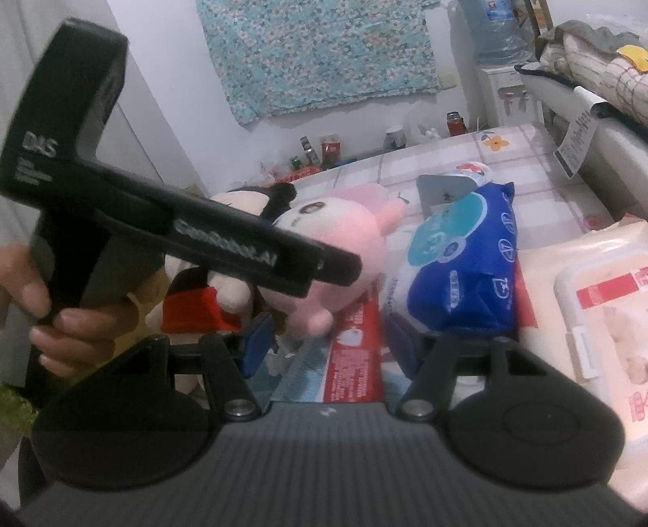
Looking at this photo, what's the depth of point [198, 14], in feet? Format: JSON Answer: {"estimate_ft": 4.4}
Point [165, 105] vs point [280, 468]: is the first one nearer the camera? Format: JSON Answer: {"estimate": false}
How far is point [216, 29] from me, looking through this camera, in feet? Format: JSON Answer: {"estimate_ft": 4.5}
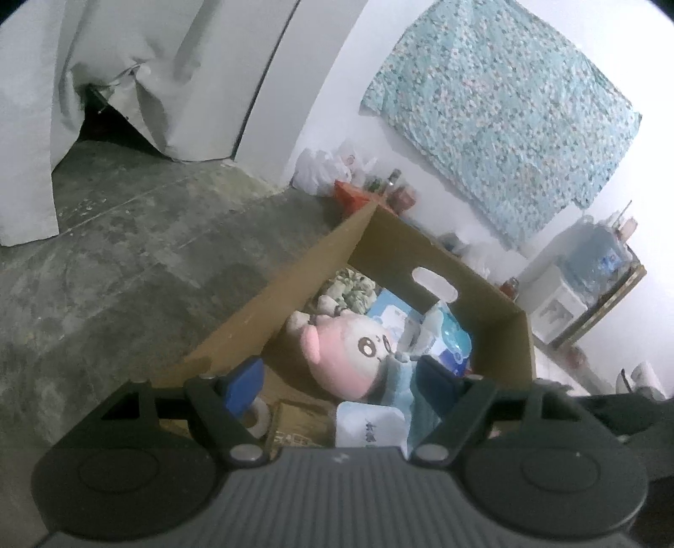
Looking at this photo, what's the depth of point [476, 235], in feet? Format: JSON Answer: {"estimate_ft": 5.6}
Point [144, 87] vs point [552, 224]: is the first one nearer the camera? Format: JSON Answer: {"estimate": true}
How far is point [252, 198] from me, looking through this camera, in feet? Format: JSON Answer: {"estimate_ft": 4.0}
